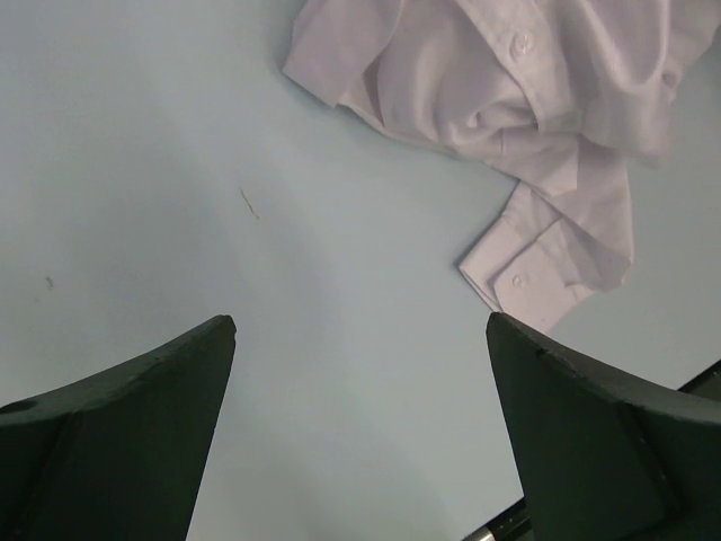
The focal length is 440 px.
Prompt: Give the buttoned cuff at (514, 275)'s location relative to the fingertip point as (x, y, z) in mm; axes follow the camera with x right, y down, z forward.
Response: (123, -17, 205)

